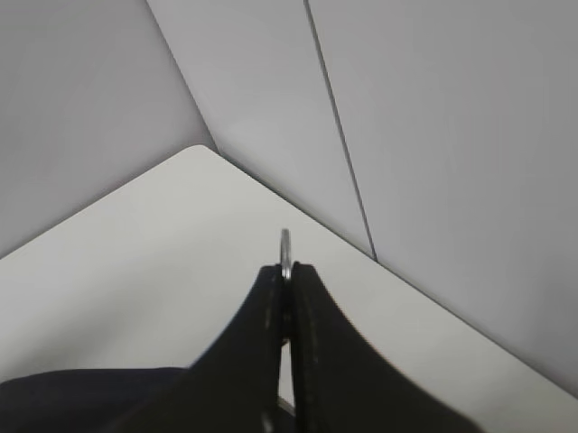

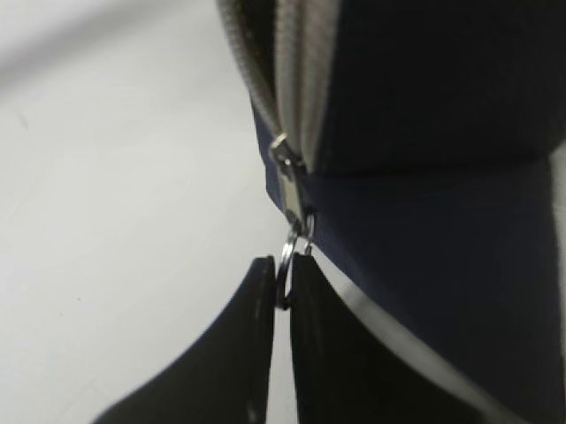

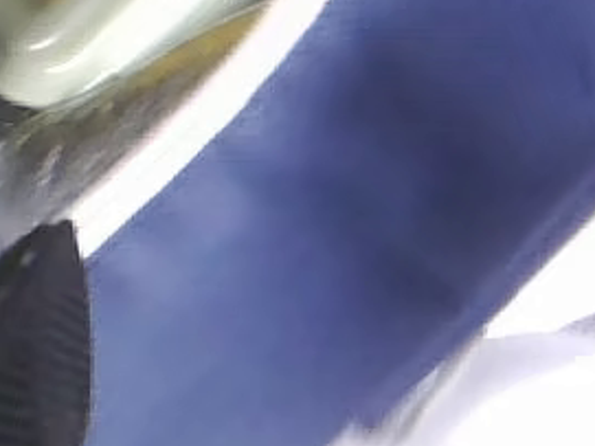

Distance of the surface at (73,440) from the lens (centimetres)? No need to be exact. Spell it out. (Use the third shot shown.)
twelve centimetres
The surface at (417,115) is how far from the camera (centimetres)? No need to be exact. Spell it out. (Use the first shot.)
twenty-four centimetres
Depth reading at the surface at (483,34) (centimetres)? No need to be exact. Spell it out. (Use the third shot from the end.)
seventeen centimetres
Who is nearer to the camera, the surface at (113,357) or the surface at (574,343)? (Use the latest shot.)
the surface at (113,357)
